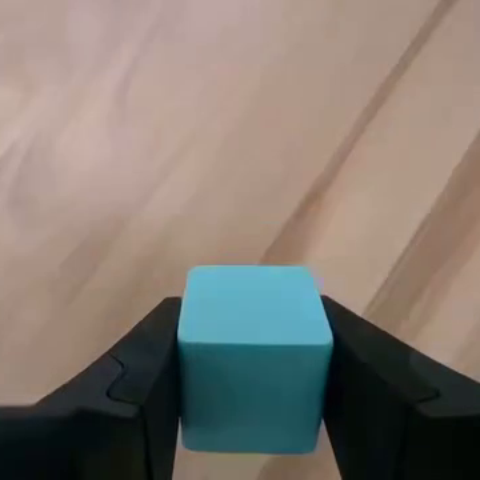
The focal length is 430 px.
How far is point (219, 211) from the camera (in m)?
0.156
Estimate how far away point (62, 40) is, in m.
0.142
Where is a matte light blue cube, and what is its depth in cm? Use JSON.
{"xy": [251, 354], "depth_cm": 8.4}
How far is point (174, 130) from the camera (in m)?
0.151
